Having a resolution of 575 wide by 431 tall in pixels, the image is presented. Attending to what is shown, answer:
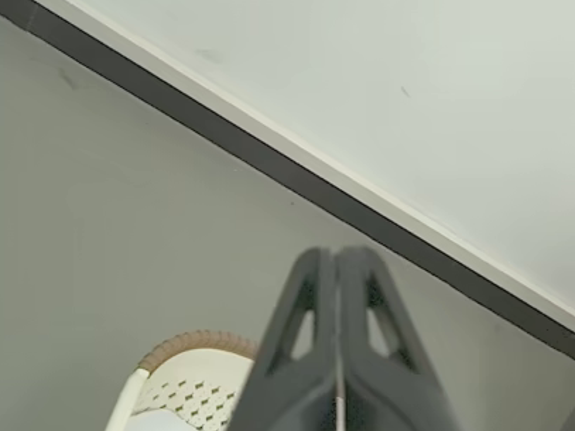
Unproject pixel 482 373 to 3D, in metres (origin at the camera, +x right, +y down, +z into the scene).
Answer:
(0.246, 0.199, 0.855)

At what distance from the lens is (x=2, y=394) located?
1.737ft

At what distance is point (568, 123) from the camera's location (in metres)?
0.754

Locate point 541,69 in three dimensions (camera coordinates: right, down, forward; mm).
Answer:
(272, -156, 721)

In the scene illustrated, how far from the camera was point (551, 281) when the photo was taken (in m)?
0.904

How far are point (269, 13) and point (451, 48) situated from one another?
0.649 ft

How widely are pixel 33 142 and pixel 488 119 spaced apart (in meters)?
0.487

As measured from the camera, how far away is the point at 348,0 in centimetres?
71.0

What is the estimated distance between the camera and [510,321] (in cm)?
95.1

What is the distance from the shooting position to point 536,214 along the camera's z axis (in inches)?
33.04

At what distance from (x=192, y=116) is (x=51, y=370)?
14.42 inches

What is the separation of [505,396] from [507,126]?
33.7 cm

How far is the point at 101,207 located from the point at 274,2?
27.8cm

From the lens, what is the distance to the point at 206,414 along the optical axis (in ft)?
1.731

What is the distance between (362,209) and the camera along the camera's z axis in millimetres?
872

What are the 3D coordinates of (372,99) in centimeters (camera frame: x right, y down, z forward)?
(9.7, -13.2, 77.8)

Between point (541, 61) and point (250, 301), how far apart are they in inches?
15.69

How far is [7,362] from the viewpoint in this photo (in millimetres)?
547
